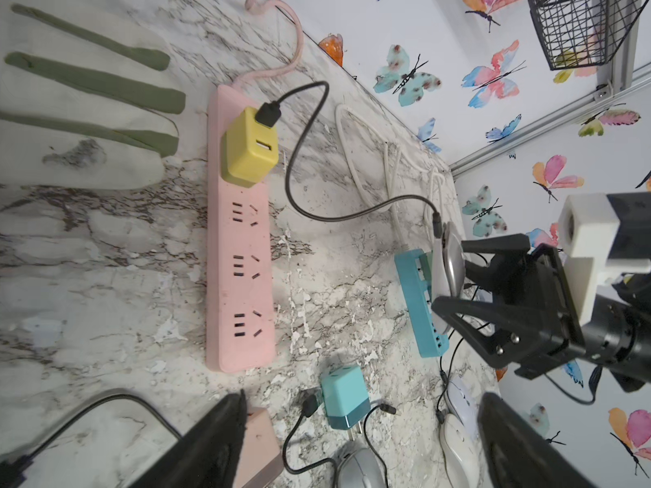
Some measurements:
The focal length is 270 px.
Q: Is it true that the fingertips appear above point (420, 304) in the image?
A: nope
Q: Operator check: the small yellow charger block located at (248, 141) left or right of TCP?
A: left
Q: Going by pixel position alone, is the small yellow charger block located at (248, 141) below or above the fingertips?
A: above
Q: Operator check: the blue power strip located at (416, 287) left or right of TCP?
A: right
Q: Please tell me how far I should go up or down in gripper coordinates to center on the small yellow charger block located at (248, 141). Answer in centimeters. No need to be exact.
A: 6 up
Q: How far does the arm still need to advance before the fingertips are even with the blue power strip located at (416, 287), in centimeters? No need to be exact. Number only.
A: 29
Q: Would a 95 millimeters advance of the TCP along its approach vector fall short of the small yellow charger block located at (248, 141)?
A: yep
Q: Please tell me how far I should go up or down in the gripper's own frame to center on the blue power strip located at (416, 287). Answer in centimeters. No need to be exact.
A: 15 down
